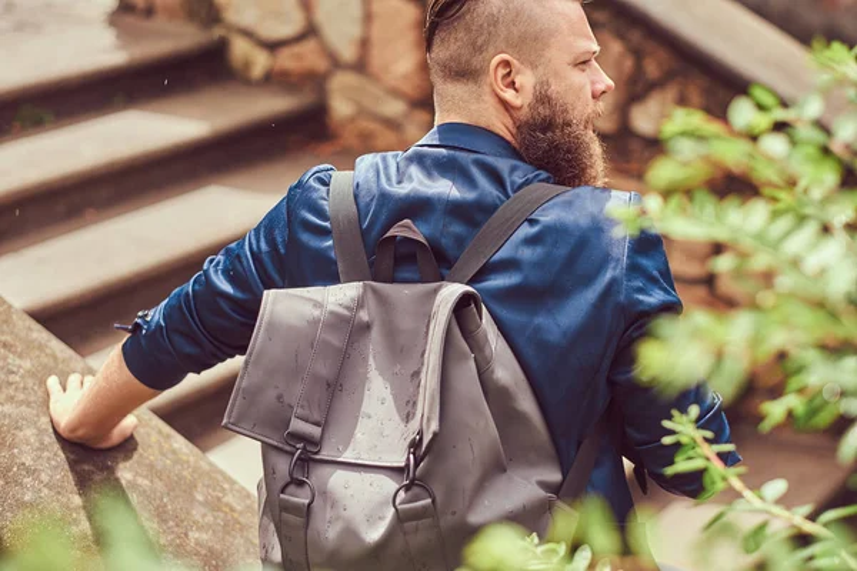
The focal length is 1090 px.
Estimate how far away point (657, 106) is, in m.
3.826
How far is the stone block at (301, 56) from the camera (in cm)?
463.7
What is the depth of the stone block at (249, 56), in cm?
471.9
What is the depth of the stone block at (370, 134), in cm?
458.2
